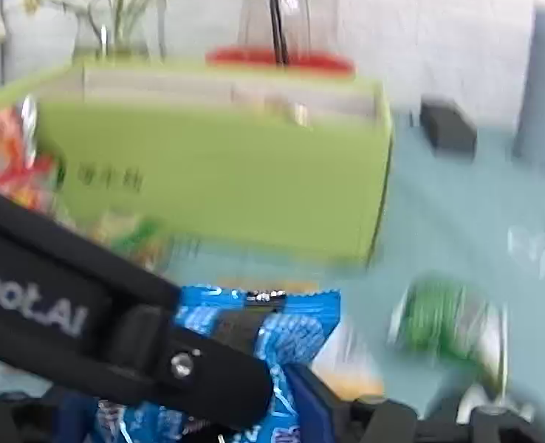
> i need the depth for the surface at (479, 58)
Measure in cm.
About 72.0 cm from the camera.
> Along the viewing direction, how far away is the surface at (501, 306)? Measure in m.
Close to 0.328 m.
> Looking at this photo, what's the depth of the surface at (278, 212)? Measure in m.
It's roughly 0.345 m from the lens.
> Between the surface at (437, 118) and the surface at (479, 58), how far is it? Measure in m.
Around 0.174 m, point to point.
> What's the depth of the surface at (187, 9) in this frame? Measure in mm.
About 772 mm from the camera.
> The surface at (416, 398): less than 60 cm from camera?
yes
